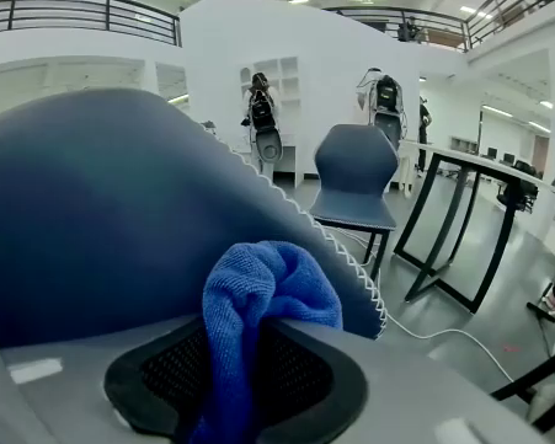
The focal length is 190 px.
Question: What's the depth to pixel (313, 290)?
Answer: 0.09m or so.

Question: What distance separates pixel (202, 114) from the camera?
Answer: 3.10m, roughly.

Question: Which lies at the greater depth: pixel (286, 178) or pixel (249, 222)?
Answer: Pixel (286, 178) is farther.

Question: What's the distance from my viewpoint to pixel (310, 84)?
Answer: 2.38m from the camera.

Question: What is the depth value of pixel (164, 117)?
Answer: Pixel (164, 117) sits about 0.09m away.

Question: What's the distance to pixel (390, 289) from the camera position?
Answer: That's 0.99m.

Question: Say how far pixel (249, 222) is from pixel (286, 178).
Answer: ~3.06m

